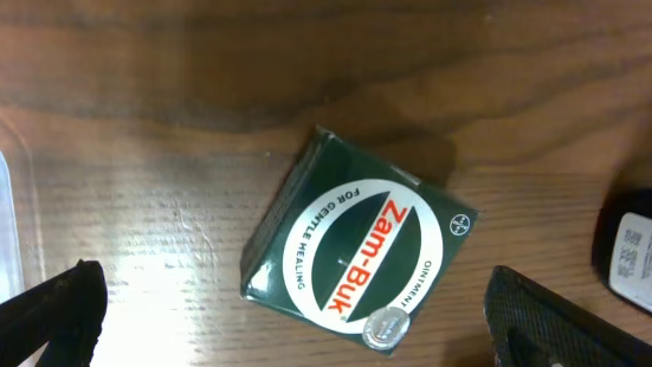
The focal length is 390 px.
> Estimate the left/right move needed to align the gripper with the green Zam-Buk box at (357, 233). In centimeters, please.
right: 2.1 centimetres
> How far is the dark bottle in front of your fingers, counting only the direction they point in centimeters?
approximately 5.2 centimetres
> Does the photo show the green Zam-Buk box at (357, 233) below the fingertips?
no
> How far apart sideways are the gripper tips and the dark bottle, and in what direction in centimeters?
right: 13.8 centimetres
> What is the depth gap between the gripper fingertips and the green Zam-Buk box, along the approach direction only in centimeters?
approximately 3.2 centimetres
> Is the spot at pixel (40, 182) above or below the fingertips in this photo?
above
